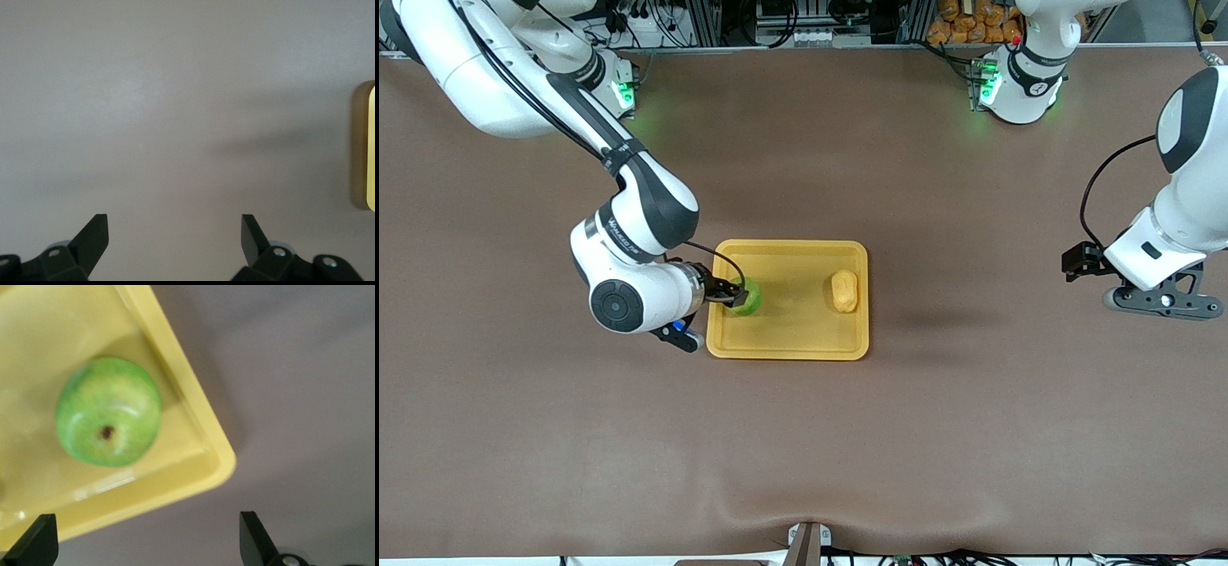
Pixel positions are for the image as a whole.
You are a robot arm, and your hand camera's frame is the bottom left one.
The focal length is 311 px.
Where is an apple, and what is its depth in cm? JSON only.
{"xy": [110, 411], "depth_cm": 20.2}
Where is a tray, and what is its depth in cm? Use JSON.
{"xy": [176, 356], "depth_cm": 22.5}
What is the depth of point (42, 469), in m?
0.322
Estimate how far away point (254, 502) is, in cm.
37.7
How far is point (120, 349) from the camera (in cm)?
24.8
